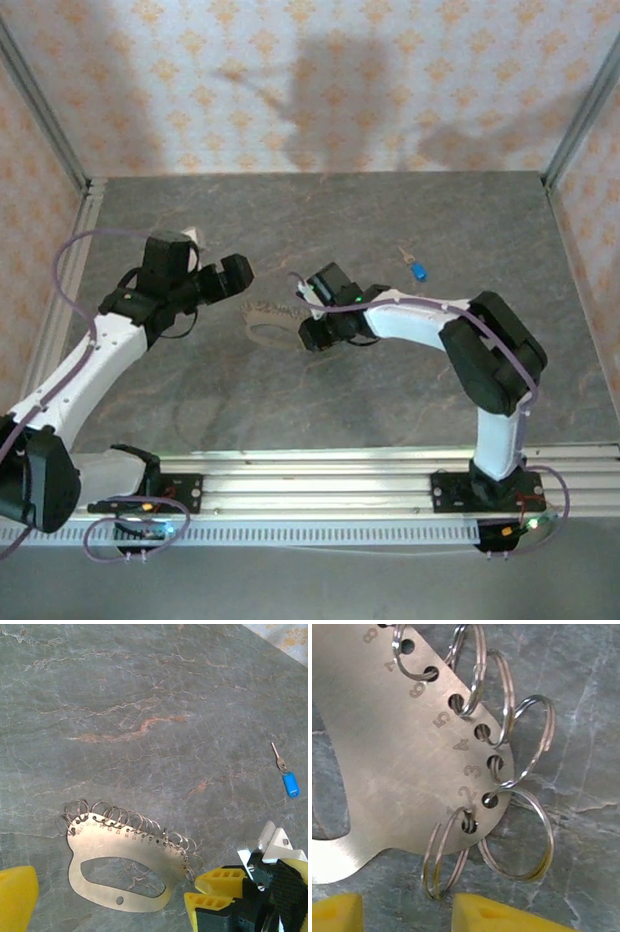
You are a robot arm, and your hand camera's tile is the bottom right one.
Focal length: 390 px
how far away is the point at x=365, y=658 from the camera in this shot
Use centimetres. Round it.
=> approx. 10 centimetres
Do you think the point at x=421, y=707 or the point at x=489, y=931 is closer to the camera?
=> the point at x=489, y=931
The point at x=521, y=748 is how far from the camera? Use centimetres. Round it.
=> approx. 10 centimetres
Please verify whether the lens is less than 6 centimetres from the point at x=415, y=627. Write 1 for yes and 0 for no.
=> 0
Could you check if the point at x=579, y=895 is closer to the camera than 6 centimetres? Write 1 for yes and 0 for no.
=> 0
Estimate the distance that separates the point at x=365, y=658 and the point at x=521, y=748. Use centimetres. Round it.
=> approx. 5 centimetres
Can you tell how far the point at x=526, y=626 is from the camera? Use centimetres. Round it.
=> approx. 10 centimetres
